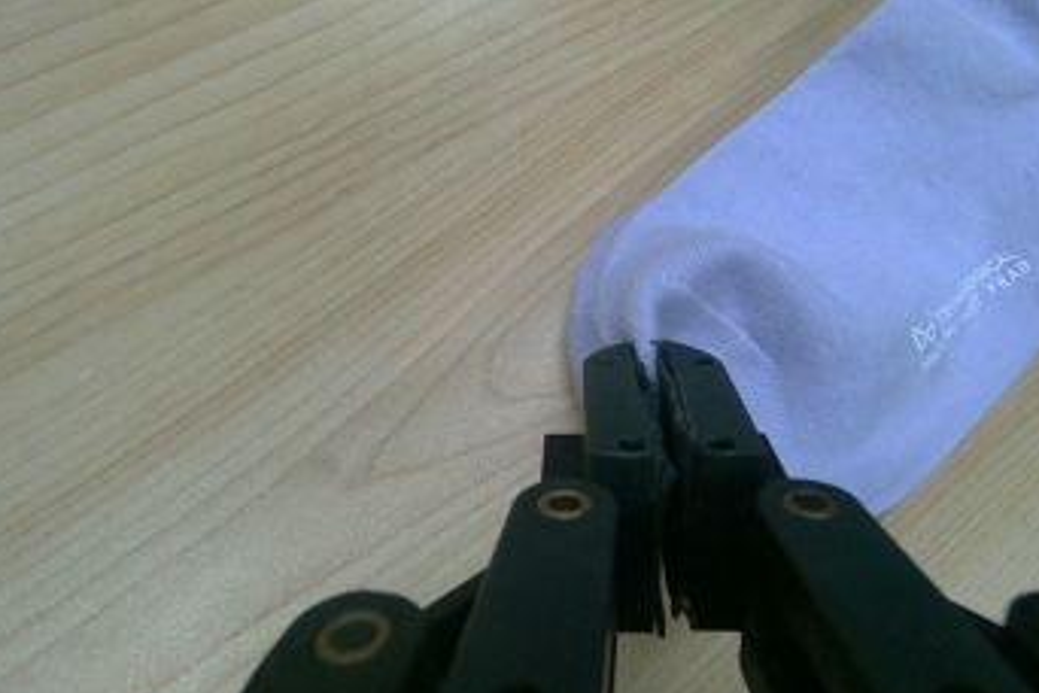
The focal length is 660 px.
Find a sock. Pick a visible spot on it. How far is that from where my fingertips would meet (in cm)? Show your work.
Where the fingertips would meet: pixel (633, 405), depth ≈ 11.4 cm
Sock: pixel (976, 168), depth ≈ 16.4 cm
Forward = object depth - fingertip depth = 16.4 - 11.4 = 5.0 cm
Right of the fingertips ≈ 9.1 cm
Down from the fingertips ≈ -5.6 cm
Distance = √(forward² + right² + down²) = √(5.0² + 9.1² + (-5.6)²) = 11.8 cm
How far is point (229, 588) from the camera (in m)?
0.12
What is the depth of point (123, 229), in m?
0.14
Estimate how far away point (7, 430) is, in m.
0.12
